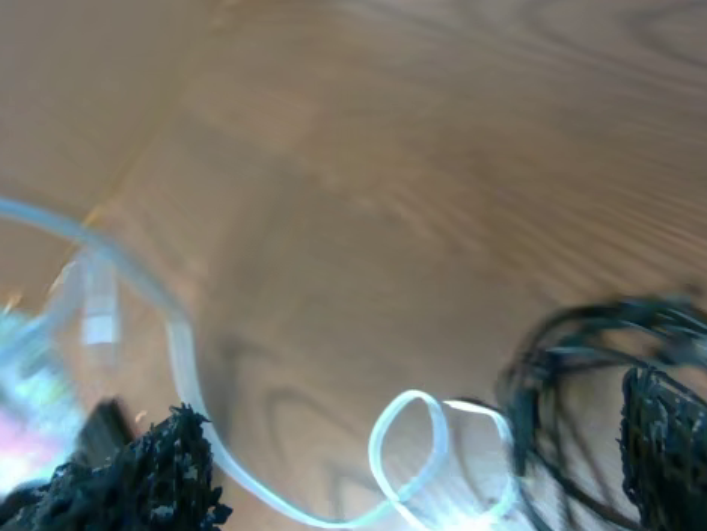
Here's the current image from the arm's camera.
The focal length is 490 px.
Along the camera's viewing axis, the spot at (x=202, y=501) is 9.0 cm out.
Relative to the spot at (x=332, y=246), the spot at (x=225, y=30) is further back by 34.4 cm.
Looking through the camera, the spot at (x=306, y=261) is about 53.6 cm away.
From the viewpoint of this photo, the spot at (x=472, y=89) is 47.6 cm away.
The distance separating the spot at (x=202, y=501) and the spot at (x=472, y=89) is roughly 46.6 cm.
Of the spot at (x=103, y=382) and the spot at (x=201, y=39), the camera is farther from the spot at (x=201, y=39).
